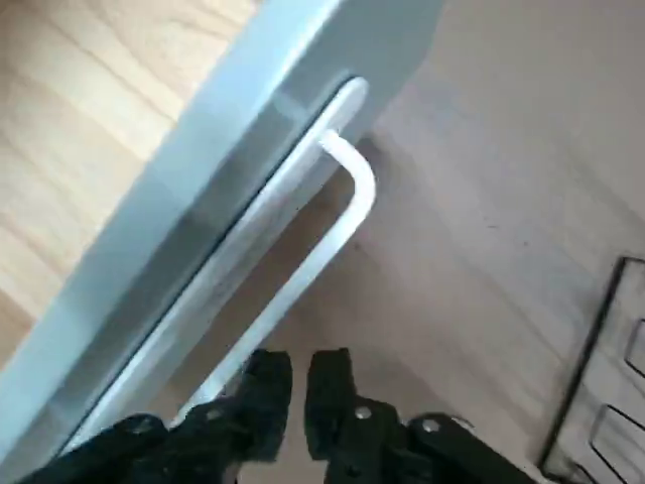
The range from the camera to pixel (574, 32) is 13.5 inches.
Measured in 3D, the distance from pixel (406, 177) to pixel (554, 402) is 10.3 inches.
The distance from the camera to pixel (569, 217) is 14.1 inches.
The straight-line distance between pixel (508, 225) and pixel (517, 356) is 5.1 inches.
Looking through the camera, pixel (406, 177) is about 14.9 inches away.
